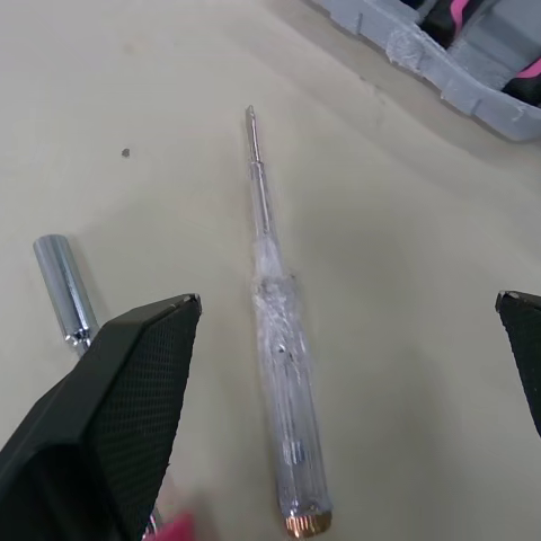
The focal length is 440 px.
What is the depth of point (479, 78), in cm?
15.3
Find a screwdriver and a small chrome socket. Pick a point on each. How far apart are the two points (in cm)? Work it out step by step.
Screwdriver: pixel (278, 338), depth ≈ 13.4 cm
Small chrome socket: pixel (60, 281), depth ≈ 13.5 cm
Offset across the image ≈ 7.0 cm
Depth offset = 13.5 − 13.4 = 0.1 cm
Total distance = √(offset across the image² + depth offset²) = √(7.0² + 0.1²) = 7.0 cm
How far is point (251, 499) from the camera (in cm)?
12.2
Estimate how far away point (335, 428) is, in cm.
12.7
